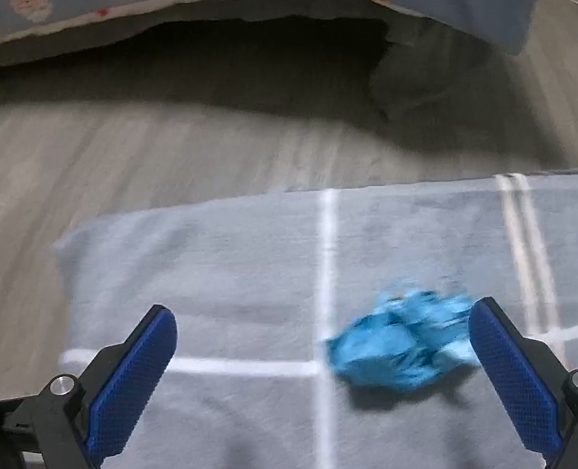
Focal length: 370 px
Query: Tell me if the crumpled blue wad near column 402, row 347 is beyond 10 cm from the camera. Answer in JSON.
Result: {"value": true}
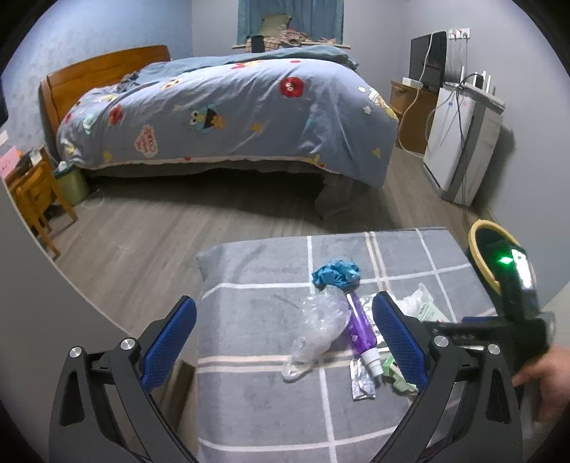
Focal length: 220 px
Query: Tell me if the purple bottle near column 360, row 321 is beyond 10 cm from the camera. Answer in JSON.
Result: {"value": true}
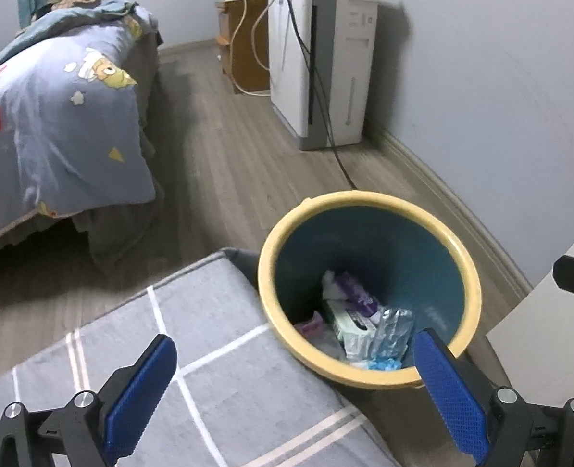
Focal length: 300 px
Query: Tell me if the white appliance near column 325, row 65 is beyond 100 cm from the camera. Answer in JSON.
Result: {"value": false}
